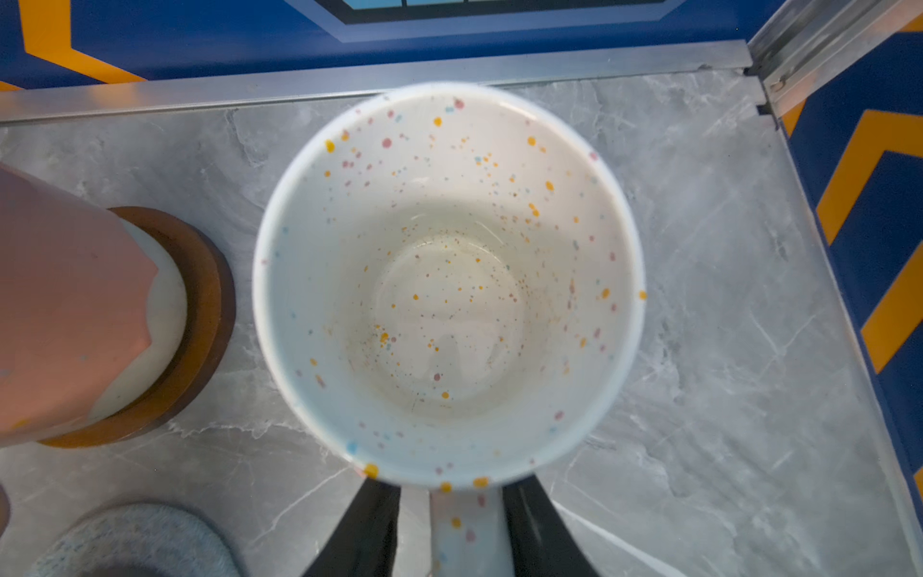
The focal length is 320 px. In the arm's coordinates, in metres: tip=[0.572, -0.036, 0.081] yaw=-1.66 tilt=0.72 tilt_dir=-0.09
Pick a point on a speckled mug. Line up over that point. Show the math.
Speckled mug: pixel (450, 295)
Going straight down, the gripper lands at: (446, 464)
Error right in the picture ≈ 0.002 m
Error up in the picture ≈ 0.058 m
Picture right, in the arm's axes = (cos(yaw), sin(yaw)) = (cos(-1.66), sin(-1.66)) = (-0.089, -0.996)
Picture up, in the arm's axes = (-sin(yaw), cos(yaw)) = (0.996, -0.089)
Move = error right × picture right + error up × picture up = 0.002 × (-0.089, -0.996) + 0.058 × (0.996, -0.089) = (0.058, -0.007) m
Target = tip + move = (0.572, -0.036) + (0.058, -0.007) = (0.630, -0.043) m
Distance to move = √(0.058² + (-0.007)²) = 0.058 m
Lined up already (within 0.02 m)? 0.058 ≥ 0.02, so no
